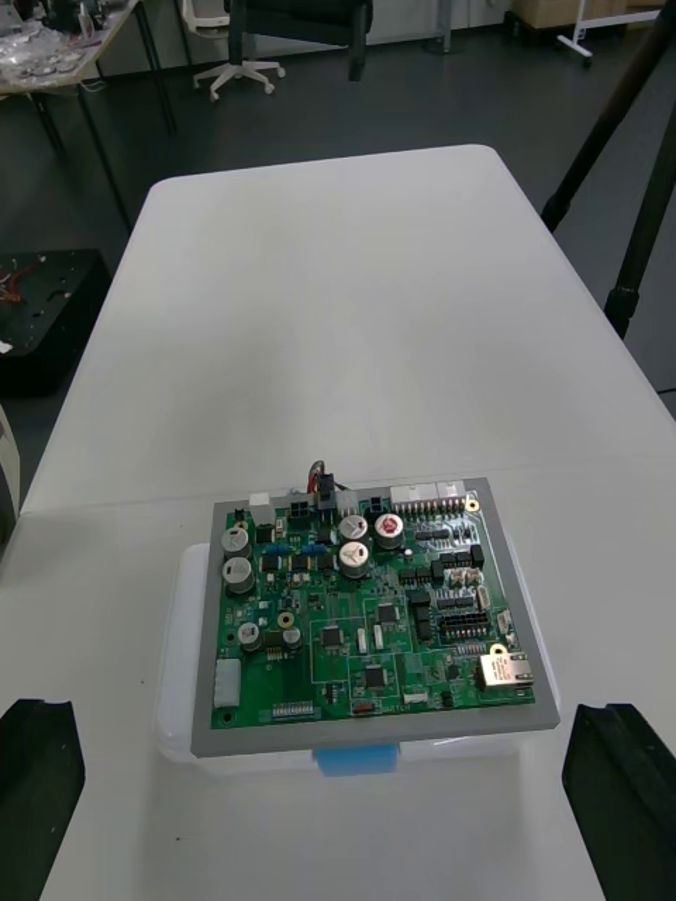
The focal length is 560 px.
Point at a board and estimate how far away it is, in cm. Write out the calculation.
Position in the image: (369, 613)
Edges: (218, 610), (503, 591)
Span in the image = √((503 - 218)² + (610 - 591)²) = 286 px
Real span ≈ 17.0 cm
Depth = focal length × real span / span in the image = 560 × 17.0 / 286 = 33.3 cm
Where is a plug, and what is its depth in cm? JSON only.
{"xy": [324, 489], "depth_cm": 36.8}
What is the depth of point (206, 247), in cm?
95.0
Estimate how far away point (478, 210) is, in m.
0.96
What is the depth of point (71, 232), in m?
2.69
